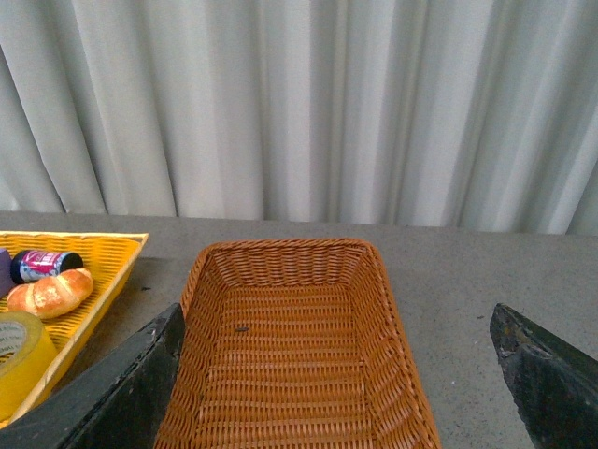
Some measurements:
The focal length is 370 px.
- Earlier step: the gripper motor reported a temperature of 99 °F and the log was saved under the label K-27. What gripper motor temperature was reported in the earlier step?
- The reported gripper motor temperature was 99 °F.
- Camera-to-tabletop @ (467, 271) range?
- Roughly 58.6 centimeters.
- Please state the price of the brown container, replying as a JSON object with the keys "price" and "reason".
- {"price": null, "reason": "The price cannot be determined from the photo."}
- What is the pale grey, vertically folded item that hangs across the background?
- It is a curtain.
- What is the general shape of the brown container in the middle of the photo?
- It is rectangular with rounded corners.
